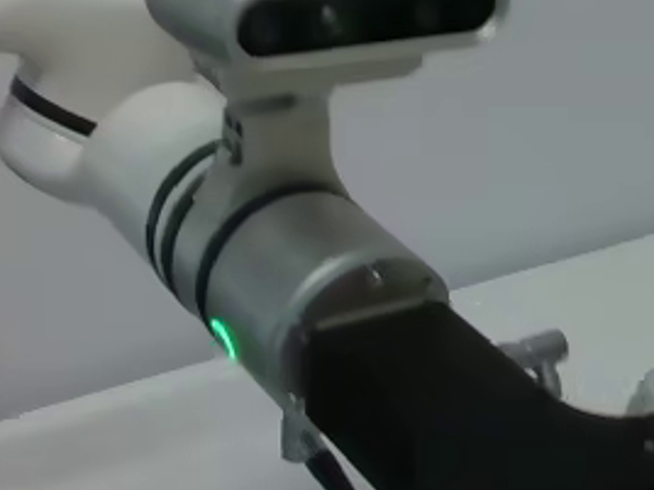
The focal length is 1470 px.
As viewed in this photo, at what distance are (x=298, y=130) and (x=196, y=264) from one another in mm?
53

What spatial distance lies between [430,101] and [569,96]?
8.6 centimetres

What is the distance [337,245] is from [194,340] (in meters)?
0.460

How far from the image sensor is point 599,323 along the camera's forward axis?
0.773 m

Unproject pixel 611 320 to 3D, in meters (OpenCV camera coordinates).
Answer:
(0.149, 0.040, 0.769)

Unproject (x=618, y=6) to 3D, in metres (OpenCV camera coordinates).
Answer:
(0.174, -0.144, 0.872)

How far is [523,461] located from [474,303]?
488 millimetres

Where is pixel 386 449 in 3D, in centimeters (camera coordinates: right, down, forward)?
(1.5, 5.3, 38.5)

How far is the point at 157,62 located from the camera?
1.850 feet

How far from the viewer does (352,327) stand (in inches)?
16.60

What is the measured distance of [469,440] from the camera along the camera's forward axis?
1.219 feet

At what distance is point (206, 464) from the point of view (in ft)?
2.346

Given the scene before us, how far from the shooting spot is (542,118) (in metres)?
0.886

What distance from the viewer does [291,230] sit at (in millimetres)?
456

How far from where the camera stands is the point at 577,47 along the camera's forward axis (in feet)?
2.875

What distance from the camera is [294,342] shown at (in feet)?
1.405

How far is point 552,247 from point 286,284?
0.494 meters

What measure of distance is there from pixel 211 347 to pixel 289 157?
1.430 ft
